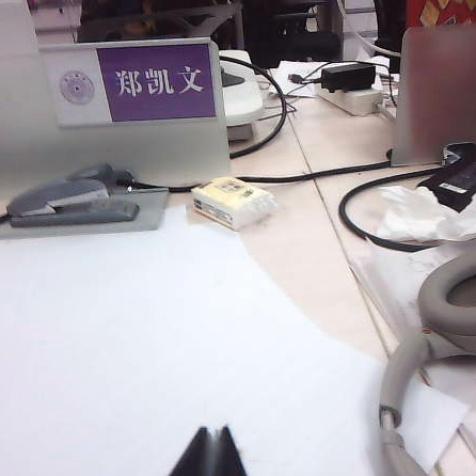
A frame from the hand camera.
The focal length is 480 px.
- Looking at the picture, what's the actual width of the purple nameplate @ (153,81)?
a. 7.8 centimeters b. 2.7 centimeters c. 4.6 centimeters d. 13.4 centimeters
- a. 7.8 centimeters
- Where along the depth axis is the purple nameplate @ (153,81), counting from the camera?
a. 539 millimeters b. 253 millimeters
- a. 539 millimeters
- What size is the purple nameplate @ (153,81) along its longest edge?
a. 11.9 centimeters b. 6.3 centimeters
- a. 11.9 centimeters
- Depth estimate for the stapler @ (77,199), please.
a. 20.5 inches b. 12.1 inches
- a. 20.5 inches
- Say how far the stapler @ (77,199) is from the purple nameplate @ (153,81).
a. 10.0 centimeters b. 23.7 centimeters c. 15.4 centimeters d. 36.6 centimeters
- c. 15.4 centimeters
